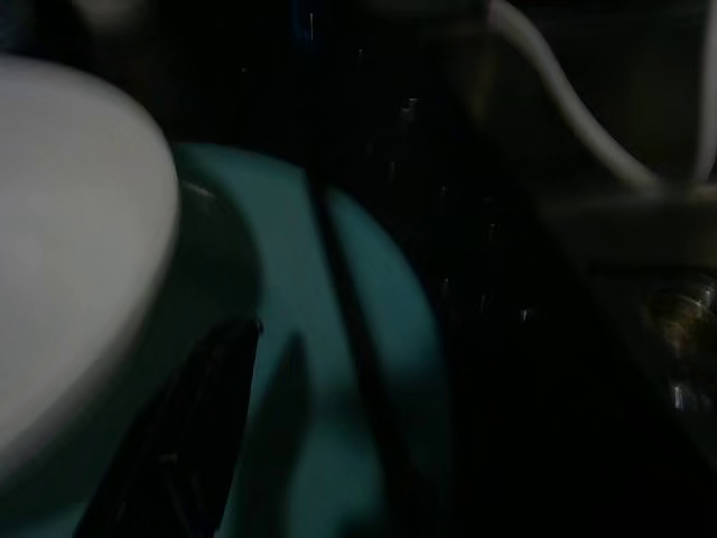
is the camera less than 20 cm away from the point at 447,43
Reply YES or NO. NO
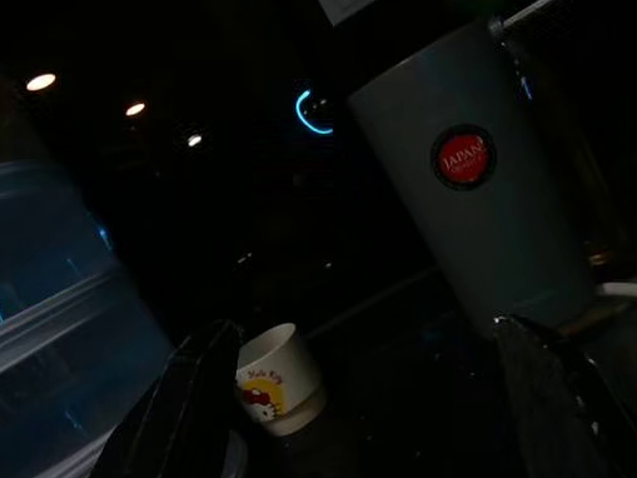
is the camera less than 33 cm away from the small white cup at 277,378
Reply YES or NO. NO
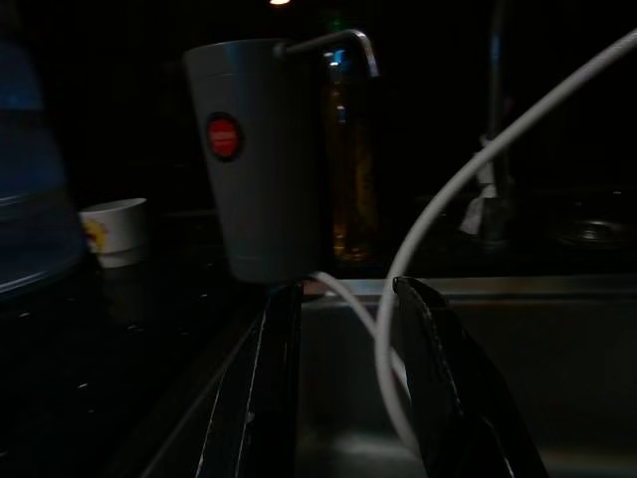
is the camera less than 10 cm away from the point at 444,363
Reply YES or NO. YES
